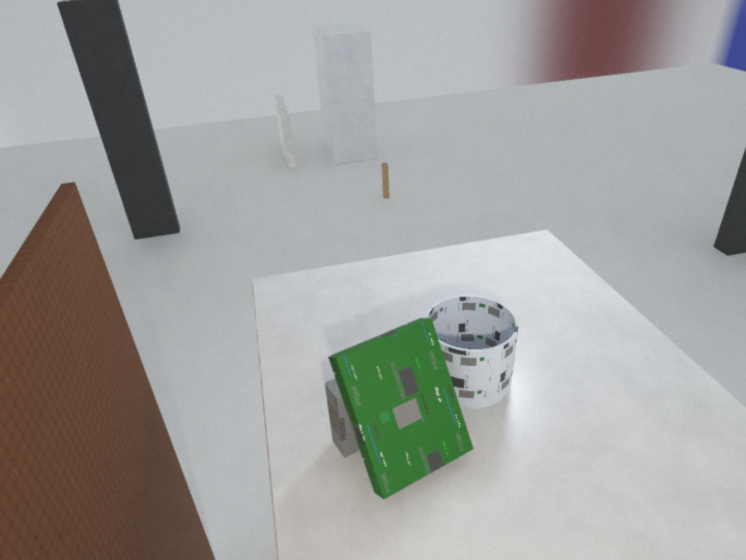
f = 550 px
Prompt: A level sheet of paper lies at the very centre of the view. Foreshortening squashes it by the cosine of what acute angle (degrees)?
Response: approx. 57 degrees

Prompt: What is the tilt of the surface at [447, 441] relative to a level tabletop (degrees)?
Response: approx. 59 degrees

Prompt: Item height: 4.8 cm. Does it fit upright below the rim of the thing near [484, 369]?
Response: yes

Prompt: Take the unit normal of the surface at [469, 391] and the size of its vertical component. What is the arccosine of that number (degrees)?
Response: approx. 89 degrees

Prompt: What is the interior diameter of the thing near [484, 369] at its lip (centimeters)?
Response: approx. 11.2 cm

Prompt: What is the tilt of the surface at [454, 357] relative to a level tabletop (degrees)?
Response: approx. 90 degrees

